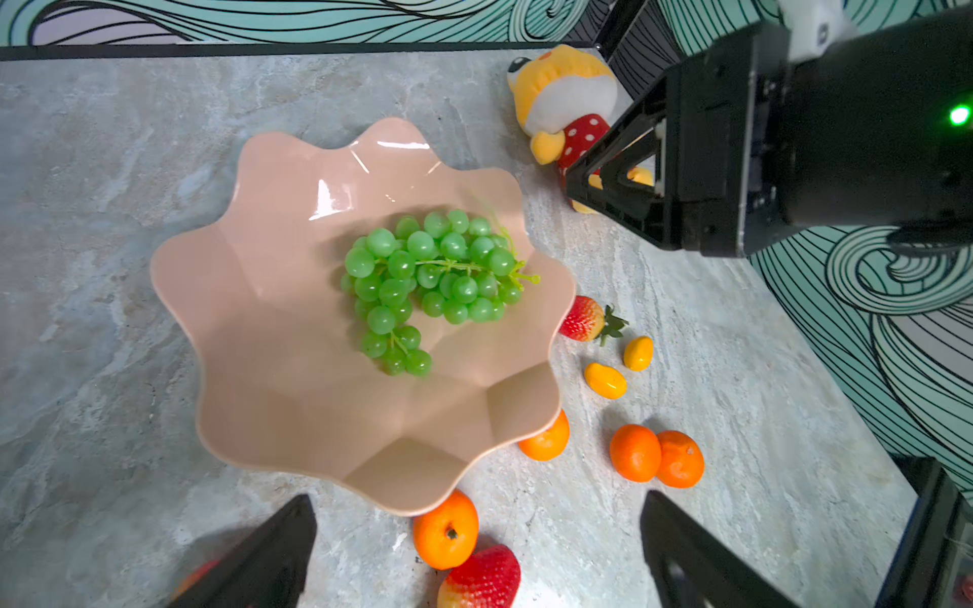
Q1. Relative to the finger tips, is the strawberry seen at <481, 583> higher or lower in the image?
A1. Lower.

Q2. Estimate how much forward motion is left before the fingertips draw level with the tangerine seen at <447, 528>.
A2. 6.9 centimetres.

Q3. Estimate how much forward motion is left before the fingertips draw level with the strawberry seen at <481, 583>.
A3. 5.3 centimetres.

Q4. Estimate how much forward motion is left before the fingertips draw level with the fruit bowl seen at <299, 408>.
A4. 9.8 centimetres.

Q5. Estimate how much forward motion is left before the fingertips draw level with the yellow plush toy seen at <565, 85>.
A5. 34.8 centimetres.

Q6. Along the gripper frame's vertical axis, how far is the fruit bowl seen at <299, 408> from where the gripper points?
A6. Down 5.2 centimetres.

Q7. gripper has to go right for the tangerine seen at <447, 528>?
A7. No.

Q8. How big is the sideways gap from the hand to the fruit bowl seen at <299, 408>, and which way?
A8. Left 10.5 centimetres.

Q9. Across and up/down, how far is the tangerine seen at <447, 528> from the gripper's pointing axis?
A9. Left 1.7 centimetres / down 11.5 centimetres.

